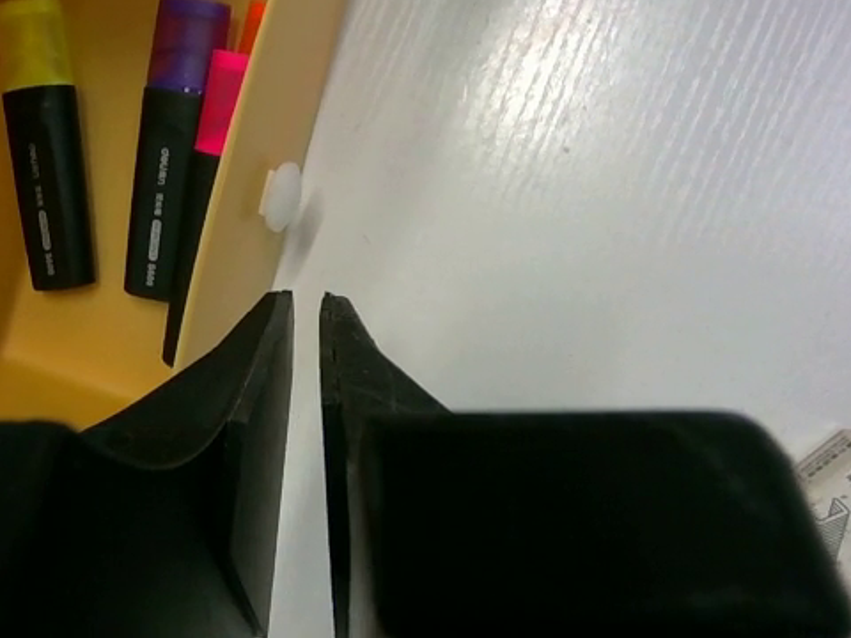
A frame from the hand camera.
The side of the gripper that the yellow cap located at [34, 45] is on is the left.
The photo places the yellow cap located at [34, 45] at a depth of 25.3 centimeters.
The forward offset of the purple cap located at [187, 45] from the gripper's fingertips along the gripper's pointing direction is 11.8 centimeters.
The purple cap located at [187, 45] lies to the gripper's left.
